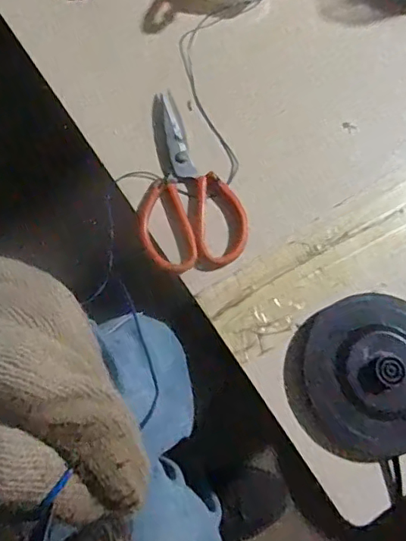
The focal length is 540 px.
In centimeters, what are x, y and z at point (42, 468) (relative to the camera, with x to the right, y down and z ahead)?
(-4.5, 5.5, 14.8)

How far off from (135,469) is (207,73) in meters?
0.523

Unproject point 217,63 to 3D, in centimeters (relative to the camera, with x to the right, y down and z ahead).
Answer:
(1.4, -23.4, 60.4)

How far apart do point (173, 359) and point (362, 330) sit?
0.179m

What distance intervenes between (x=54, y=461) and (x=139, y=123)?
47.2 centimetres

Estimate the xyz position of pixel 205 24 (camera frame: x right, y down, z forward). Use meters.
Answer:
(0.001, -0.282, 0.609)

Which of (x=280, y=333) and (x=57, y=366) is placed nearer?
(x=57, y=366)

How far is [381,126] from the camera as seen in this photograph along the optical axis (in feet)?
1.985

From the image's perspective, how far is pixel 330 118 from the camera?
602 mm

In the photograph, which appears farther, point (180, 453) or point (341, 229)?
point (180, 453)

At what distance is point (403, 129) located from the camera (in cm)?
60.7

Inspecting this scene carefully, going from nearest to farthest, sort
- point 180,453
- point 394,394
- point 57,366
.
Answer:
point 57,366 < point 394,394 < point 180,453

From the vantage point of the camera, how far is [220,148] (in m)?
0.576

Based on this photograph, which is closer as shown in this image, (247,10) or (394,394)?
(394,394)

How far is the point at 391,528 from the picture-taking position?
0.894 m

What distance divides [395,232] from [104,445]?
48.8cm

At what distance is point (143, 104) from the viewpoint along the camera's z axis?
57.6 cm

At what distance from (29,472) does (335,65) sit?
0.584 metres

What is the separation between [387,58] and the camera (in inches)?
24.59

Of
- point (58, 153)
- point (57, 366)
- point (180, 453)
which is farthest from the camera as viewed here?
point (180, 453)

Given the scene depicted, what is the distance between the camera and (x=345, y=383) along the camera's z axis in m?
0.523

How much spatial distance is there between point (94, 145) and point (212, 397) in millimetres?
495

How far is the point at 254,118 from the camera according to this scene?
1.939 feet
